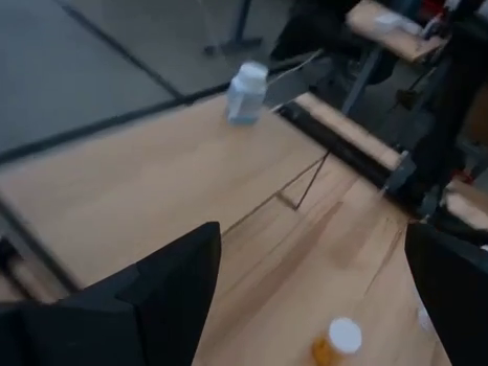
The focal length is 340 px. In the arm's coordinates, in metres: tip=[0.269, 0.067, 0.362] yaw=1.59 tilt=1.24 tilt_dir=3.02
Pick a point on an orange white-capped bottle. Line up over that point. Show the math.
Orange white-capped bottle: pixel (337, 345)
Going straight down, the gripper lands: below the image
Gap right in the image ~ 0.170 m
Gap up in the image ~ 0.113 m
Image right, in the arm's axes = (cos(yaw), sin(yaw)) = (cos(1.59), sin(1.59)) = (-0.019, 1.000)
Image up, in the arm's axes = (-sin(yaw), cos(yaw)) = (-1.000, -0.019)
Move = gap right * image right + gap up * image up = 0.170 * (-0.019, 1.000) + 0.113 * (-1.000, -0.019) = (-0.116, 0.168) m
New position = tip + move = (0.269, 0.067) + (-0.116, 0.168) = (0.153, 0.235) m
Distance to move = sqrt((-0.116)**2 + 0.168**2) = 0.204 m
Lined up already (within 0.02 m)? 0.204 >= 0.02, so no
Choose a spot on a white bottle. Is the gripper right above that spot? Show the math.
White bottle: pixel (246, 93)
Going straight down, the gripper lands: below the image
Gap right in the image ~ -0.016 m
Gap up in the image ~ 0.388 m
Image right, in the arm's axes = (cos(yaw), sin(yaw)) = (cos(1.59), sin(1.59)) = (-0.019, 1.000)
Image up, in the arm's axes = (-sin(yaw), cos(yaw)) = (-1.000, -0.019)
Move = gap right * image right + gap up * image up = -0.016 * (-0.019, 1.000) + 0.388 * (-1.000, -0.019) = (-0.388, -0.023) m
New position = tip + move = (0.269, 0.067) + (-0.388, -0.023) = (-0.119, 0.044) m
Distance to move = sqrt((-0.388)**2 + (-0.023)**2) = 0.389 m
Lined up (within 0.02 m)? 0.389 >= 0.02, so no
